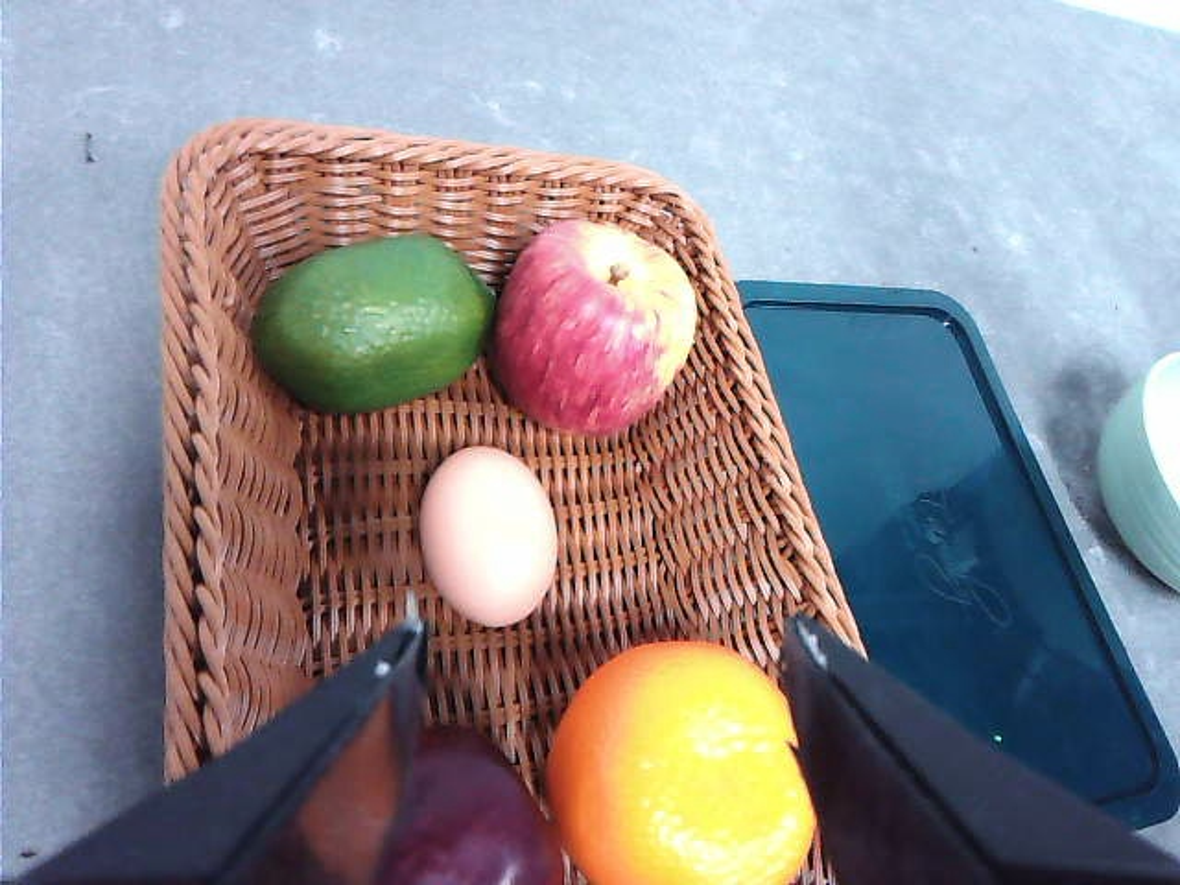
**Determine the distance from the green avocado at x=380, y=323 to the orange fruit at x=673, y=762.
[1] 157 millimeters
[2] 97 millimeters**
1

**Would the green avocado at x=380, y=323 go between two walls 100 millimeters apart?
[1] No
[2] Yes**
2

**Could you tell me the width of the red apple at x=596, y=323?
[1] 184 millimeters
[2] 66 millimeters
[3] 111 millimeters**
2

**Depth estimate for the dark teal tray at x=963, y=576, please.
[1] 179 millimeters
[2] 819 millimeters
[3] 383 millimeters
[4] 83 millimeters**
3

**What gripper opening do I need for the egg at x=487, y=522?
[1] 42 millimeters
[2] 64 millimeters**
1

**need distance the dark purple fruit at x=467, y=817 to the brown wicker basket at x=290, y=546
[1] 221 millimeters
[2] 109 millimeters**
2

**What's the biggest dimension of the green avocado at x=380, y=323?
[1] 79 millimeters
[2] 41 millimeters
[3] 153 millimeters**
1

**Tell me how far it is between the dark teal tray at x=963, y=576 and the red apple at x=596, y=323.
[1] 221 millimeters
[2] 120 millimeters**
1

